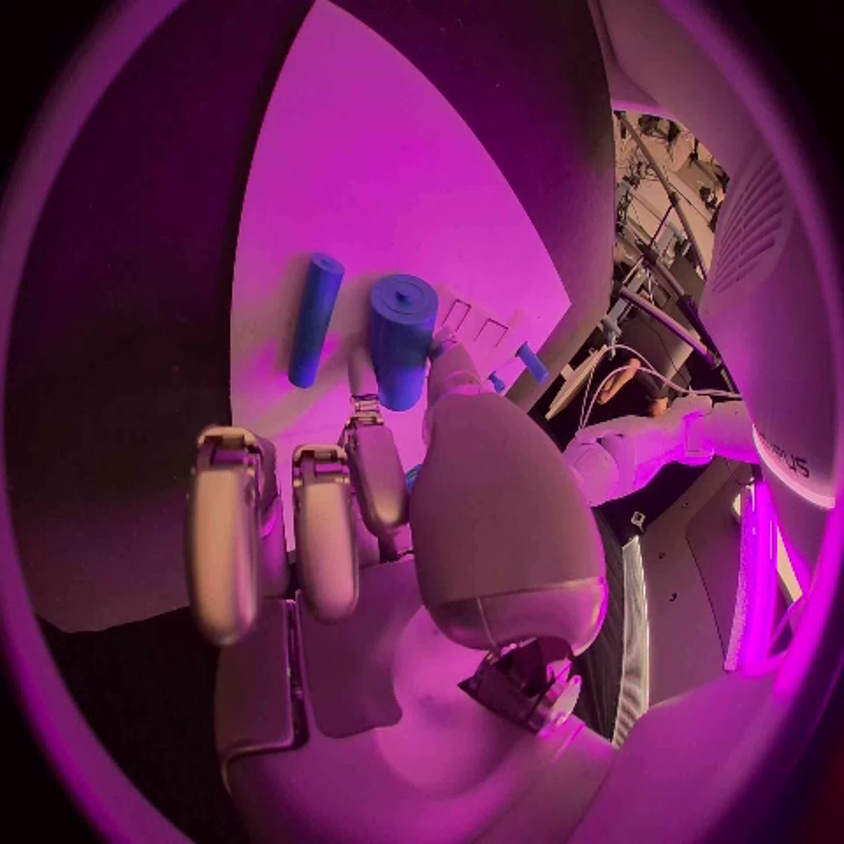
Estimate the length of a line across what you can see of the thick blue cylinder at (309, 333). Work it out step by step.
True size ≈ 4.8 cm
Opposite edges: (296, 386), (329, 256)
Apparent size = √((329 - 296)² + (386 - 256)²) = 134 px
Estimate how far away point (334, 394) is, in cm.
14.1
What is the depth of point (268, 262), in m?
0.071
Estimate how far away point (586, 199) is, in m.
0.150
